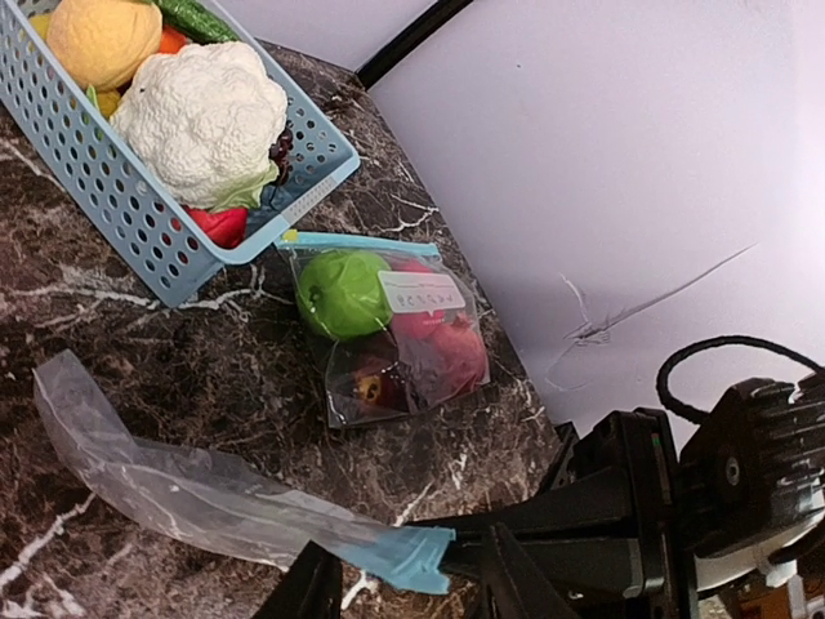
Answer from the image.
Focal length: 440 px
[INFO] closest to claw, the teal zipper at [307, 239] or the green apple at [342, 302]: The green apple.
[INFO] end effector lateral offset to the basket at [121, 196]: Left by 6.6 in.
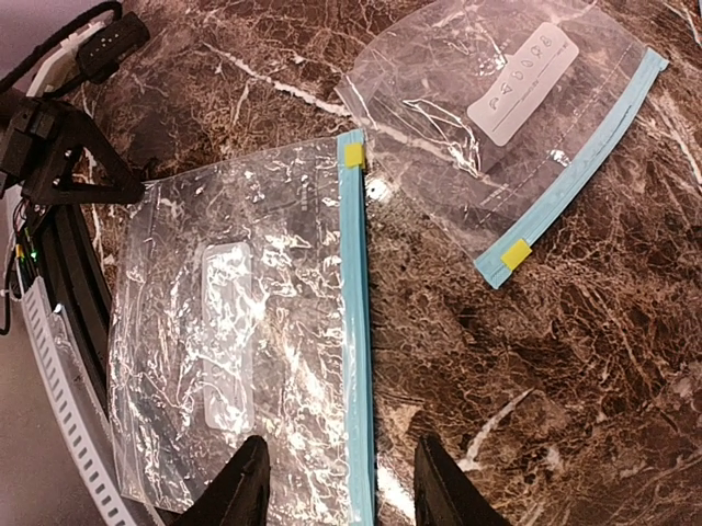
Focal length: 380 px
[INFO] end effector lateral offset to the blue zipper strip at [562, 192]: Right by 4.3 in.
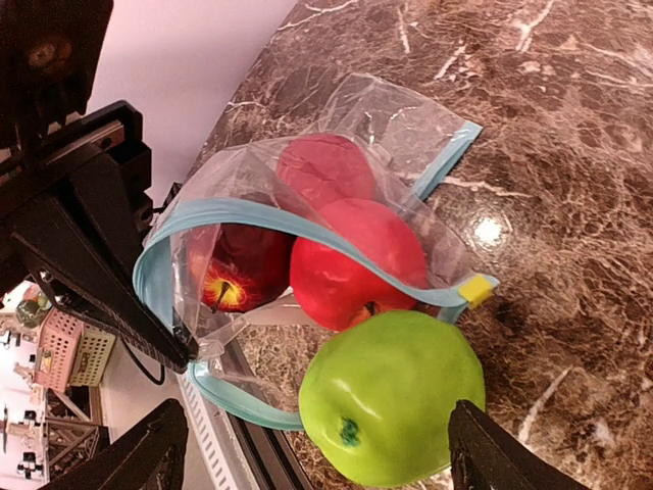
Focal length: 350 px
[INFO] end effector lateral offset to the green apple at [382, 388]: Right by 0.9 in.
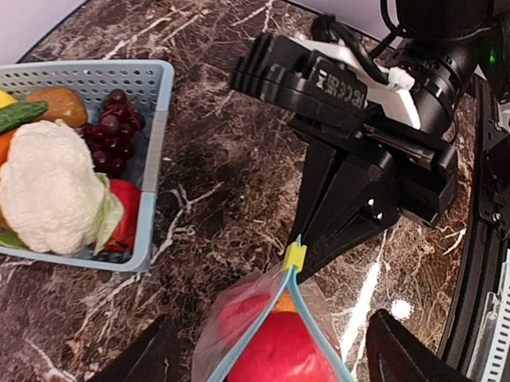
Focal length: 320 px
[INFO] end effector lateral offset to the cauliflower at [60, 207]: Left by 5.5 in.
